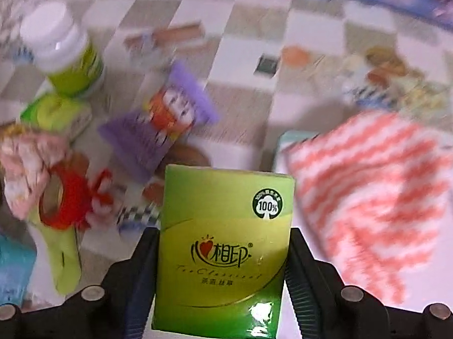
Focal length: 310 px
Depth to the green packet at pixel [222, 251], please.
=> Approximately 99mm.
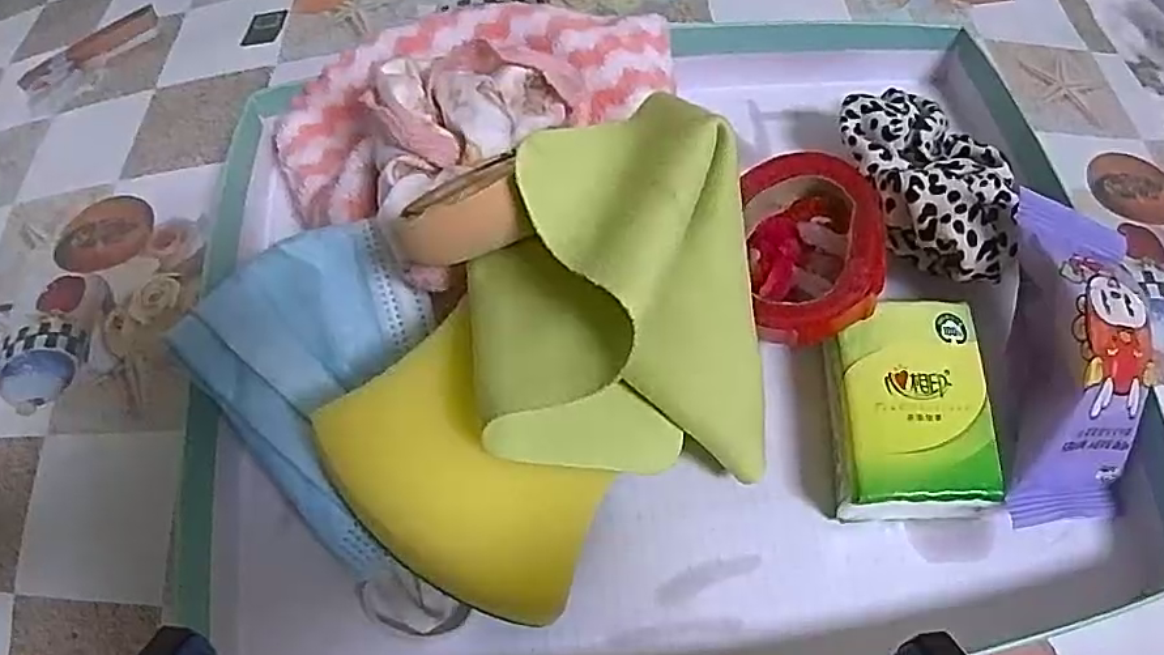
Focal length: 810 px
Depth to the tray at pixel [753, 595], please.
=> Approximately 213mm.
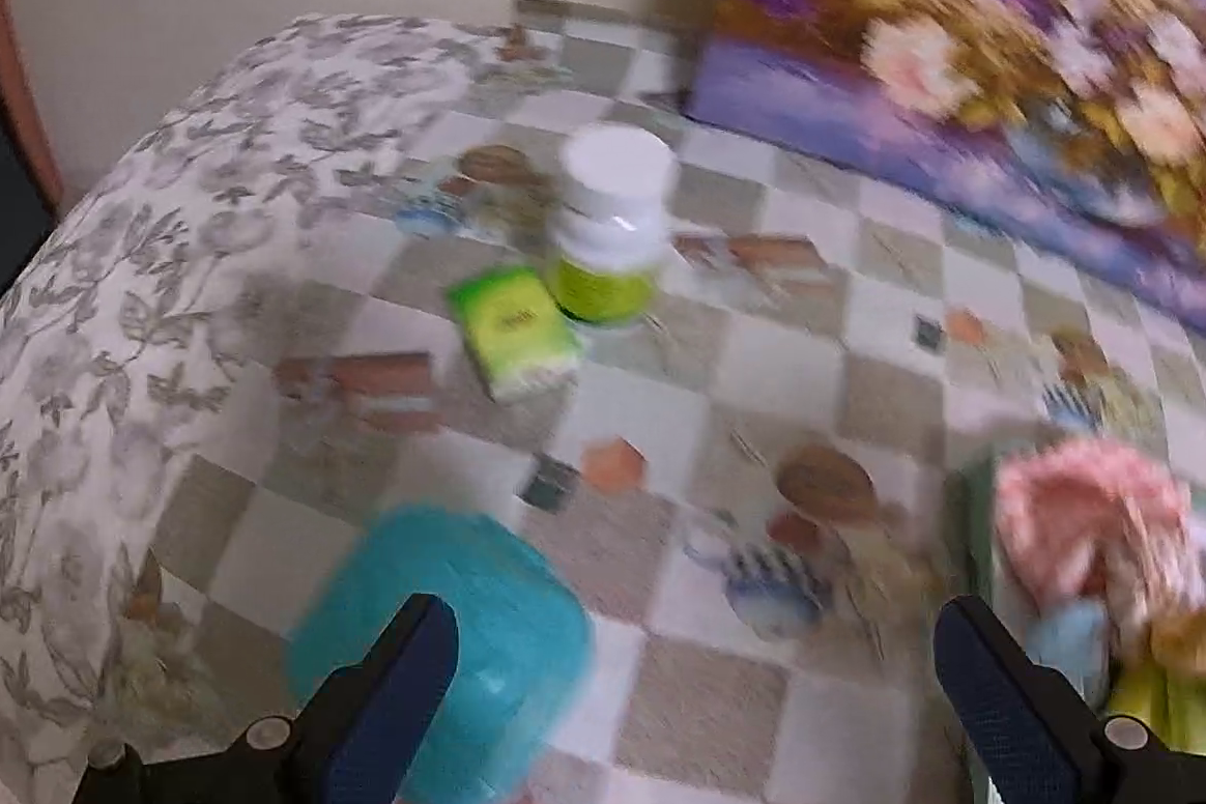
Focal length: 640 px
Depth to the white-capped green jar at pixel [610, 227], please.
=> Approximately 264mm.
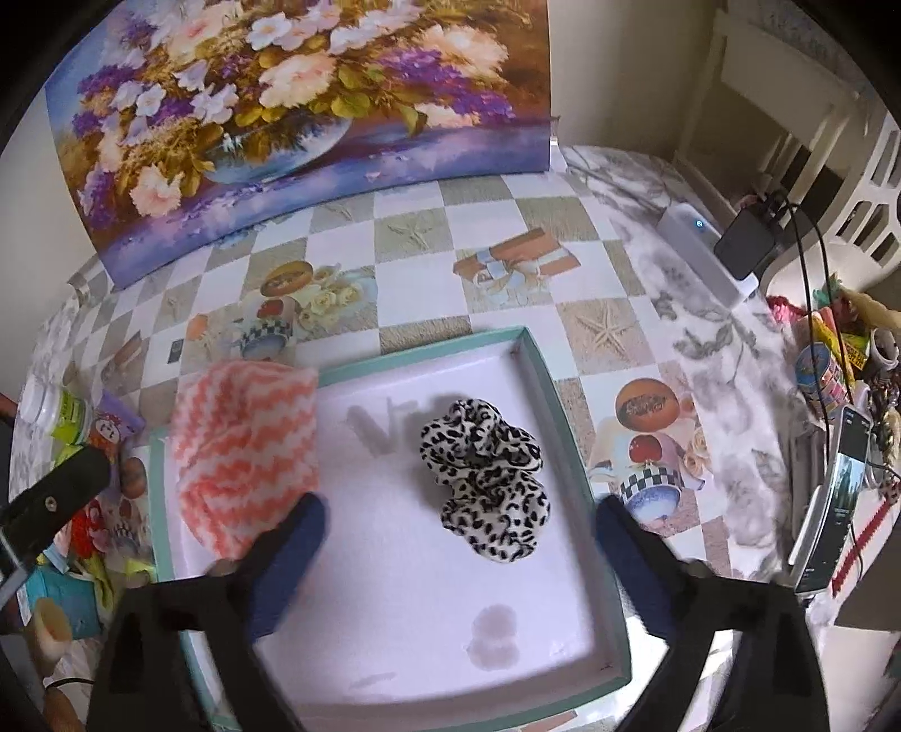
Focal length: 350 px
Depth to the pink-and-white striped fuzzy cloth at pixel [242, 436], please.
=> Approximately 184mm.
